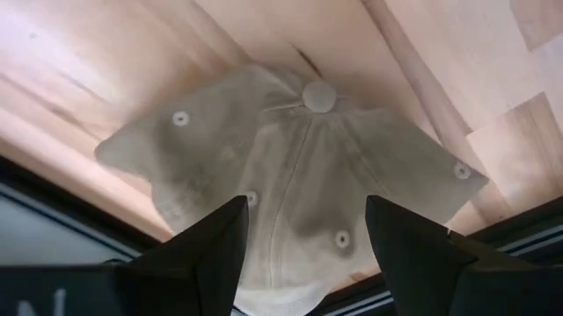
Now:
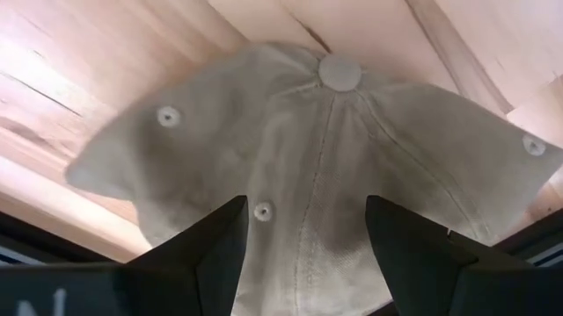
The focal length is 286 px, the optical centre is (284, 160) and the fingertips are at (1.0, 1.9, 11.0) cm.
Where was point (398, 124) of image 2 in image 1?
[362, 142]
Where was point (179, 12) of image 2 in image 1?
[194, 30]
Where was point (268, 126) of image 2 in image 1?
[259, 133]
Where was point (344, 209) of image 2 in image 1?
[310, 204]
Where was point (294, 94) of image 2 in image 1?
[281, 110]
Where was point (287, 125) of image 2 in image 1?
[273, 134]
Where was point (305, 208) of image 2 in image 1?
[281, 201]
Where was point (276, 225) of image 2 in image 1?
[259, 210]
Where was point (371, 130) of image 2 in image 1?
[340, 145]
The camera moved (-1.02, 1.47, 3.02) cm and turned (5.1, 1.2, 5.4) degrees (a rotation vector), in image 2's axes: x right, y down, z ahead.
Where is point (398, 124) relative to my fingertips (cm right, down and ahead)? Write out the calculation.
In image 1: (362, 142)
Lens distortion: small
Corrected for the turn = (362, 142) rotated by (-5.1, -1.2, -5.4) degrees = (355, 161)
Disparity in x = 355 − 398 = -43 px
Pixels from centre = 355 − 284 = 71 px
Depth = (focal length × move right − pixels from centre × move ahead) ÷ disparity = (286 × (-1.02) − 71 × 3.02) ÷ (-43) = (-291.72 − 214.42) ÷ (-43) = -506.14 ÷ (-43) = 11.8 cm
Right of the camera = (x − centre x) × depth ÷ focal length = (398 − 284) × 11.8 ÷ 286 = 4.7 cm
Down from the camera = (y − centre y) × depth ÷ focal length = (124 − 160) × 11.8 ÷ 286 = -1.5 cm
From the fingertips = (right, down, depth) − fingertips = (4.7, -1.5, 11.8) − (1.0, 1.9, 11.0) = (3.7, -3.4, 0.8) cm
Between the fingers? no
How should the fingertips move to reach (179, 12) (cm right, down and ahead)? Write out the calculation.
In image 1: (194, 30)
Lens distortion: small
Corrected for the turn = (194, 30) rotated by (-5.1, -1.2, -5.4) degrees = (180, 68)
Disparity in y = 68 − 12 = 56 px
Pixels from centre = 68 − 160 = -92 px
Depth = (focal length × move down − pixels from centre × move ahead) ÷ disparity = (286 × 1.47 − (-92) × 3.02) ÷ 56 = (420.42 − (-277.84)) ÷ 56 = 698.26 ÷ 56 = 12.5 cm
Right of the camera = (x − centre x) × depth ÷ focal length = (179 − 284) × 12.5 ÷ 286 = -4.6 cm
Down from the camera = (y − centre y) × depth ÷ focal length = (12 − 160) × 12.5 ÷ 286 = -6.5 cm
From the fingertips = (right, down, depth) − fingertips = (-4.6, -6.5, 12.5) − (1.0, 1.9, 11.0) = (-5.6, -8.4, 1.5) cm
Between the fingers? no
